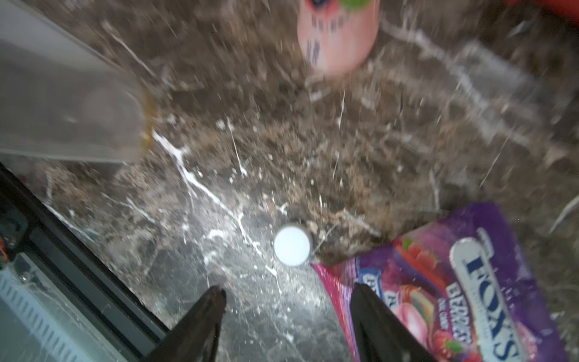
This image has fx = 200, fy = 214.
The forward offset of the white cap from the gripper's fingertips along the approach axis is 9.4 cm.
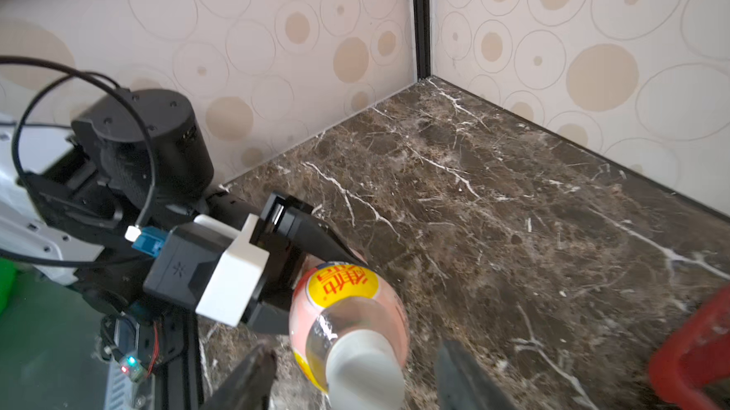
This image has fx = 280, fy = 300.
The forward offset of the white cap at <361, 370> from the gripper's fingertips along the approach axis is 0.5 cm.
